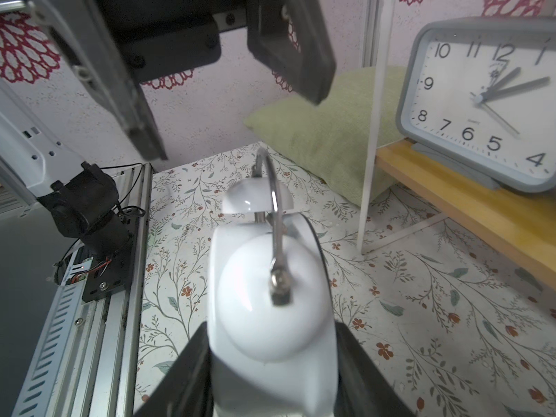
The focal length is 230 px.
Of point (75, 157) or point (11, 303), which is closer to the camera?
point (75, 157)

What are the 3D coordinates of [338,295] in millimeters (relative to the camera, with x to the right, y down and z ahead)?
(82, 109, 320)

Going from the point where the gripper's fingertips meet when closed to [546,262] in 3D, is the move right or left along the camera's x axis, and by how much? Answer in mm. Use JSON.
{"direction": "right", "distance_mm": 165}

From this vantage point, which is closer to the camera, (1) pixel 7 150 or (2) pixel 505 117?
(2) pixel 505 117

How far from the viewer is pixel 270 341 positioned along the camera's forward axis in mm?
71

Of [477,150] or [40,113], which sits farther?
[40,113]

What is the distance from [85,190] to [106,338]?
19.7 cm

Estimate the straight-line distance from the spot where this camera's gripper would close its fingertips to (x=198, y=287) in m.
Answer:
0.29

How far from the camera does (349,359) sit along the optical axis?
76 millimetres

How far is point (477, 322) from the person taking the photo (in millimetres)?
275

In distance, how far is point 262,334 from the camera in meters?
0.07

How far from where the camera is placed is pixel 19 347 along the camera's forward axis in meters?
0.32

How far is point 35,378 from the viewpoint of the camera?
0.947 feet

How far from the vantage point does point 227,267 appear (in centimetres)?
8.0

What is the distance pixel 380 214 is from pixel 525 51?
275 millimetres

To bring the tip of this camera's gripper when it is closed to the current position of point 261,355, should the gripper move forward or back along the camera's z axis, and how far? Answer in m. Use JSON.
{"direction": "back", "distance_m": 0.023}

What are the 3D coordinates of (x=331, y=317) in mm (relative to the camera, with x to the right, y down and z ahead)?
(19, 36, 84)

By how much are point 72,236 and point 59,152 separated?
12.1 centimetres

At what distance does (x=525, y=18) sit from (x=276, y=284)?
0.811 feet

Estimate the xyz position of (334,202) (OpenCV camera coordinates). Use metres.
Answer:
(0.109, -0.011, 0.455)

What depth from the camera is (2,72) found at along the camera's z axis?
47.2 cm

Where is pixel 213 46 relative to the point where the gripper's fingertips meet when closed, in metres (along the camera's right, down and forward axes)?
(-0.034, -0.131, 0.029)

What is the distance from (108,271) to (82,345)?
0.10m

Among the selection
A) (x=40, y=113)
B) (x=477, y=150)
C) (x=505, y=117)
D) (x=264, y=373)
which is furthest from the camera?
(x=40, y=113)

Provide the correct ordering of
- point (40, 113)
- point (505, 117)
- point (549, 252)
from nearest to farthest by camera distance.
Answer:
point (549, 252)
point (505, 117)
point (40, 113)

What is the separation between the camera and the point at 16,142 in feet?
0.90

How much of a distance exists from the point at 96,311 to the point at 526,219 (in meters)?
0.50
